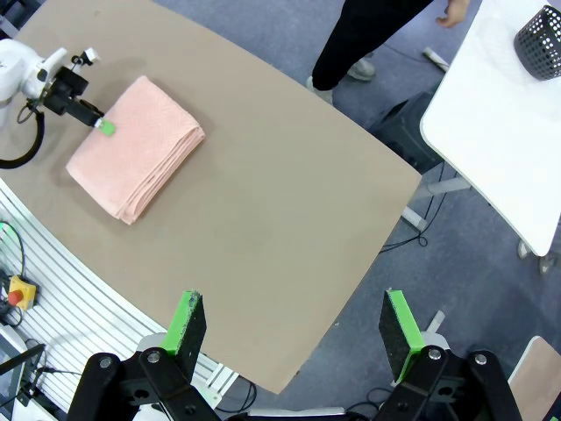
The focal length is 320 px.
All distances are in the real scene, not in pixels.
* **point-to-point distance the spot at pixel column 105, row 109–the spot at pixel column 363, row 260:** 0.67m.
* **distance camera to the spot at pixel column 339, row 404:** 1.55m.
* **farther one between the spot at pixel column 485, row 269 and the spot at pixel column 210, row 156:** The spot at pixel column 485, row 269.
* **closer: the spot at pixel column 21, row 194 or the spot at pixel column 57, row 396:** The spot at pixel column 21, row 194.
* **distance from camera to the spot at pixel column 105, row 109:** 0.62m.
* **the spot at pixel column 363, row 260 distance to camera:** 0.67m.
